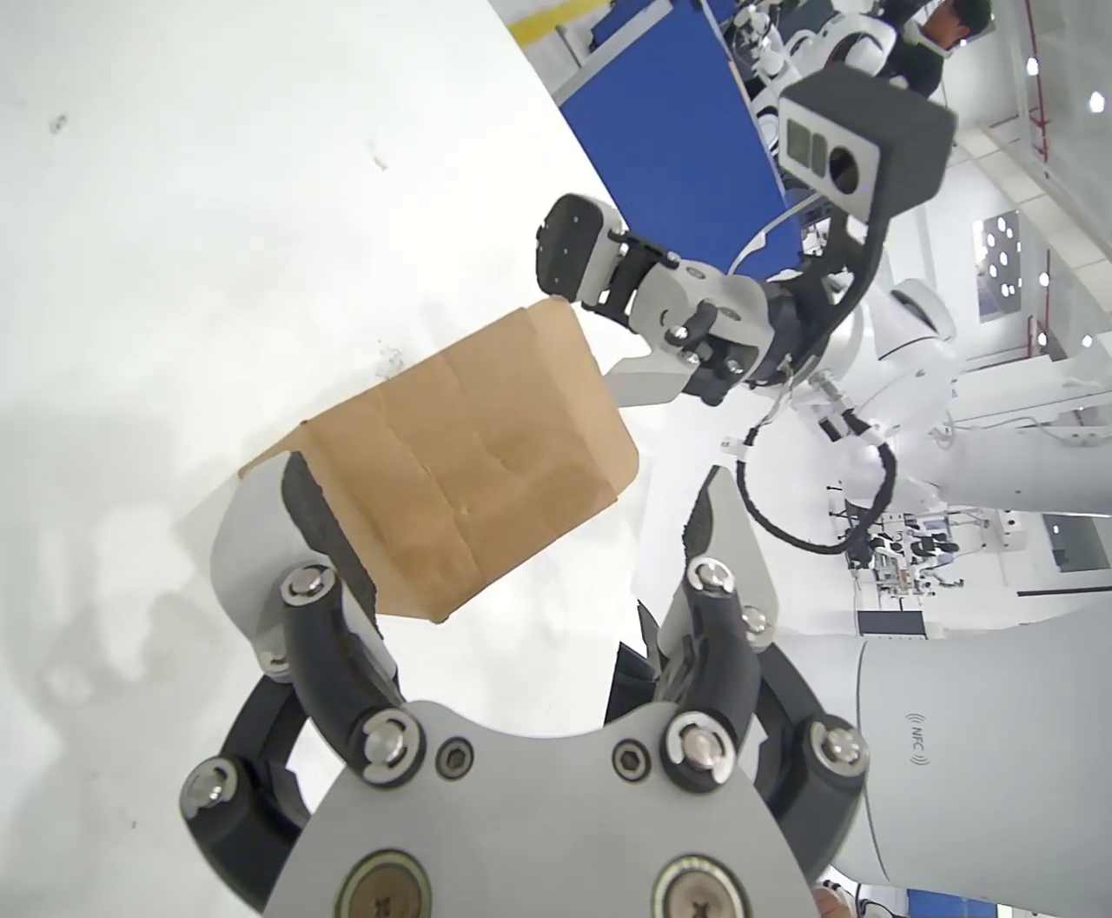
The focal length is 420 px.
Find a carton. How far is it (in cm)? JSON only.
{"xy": [471, 470], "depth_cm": 13.6}
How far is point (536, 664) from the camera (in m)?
0.28
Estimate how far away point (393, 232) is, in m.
0.26
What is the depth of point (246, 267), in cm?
18.9
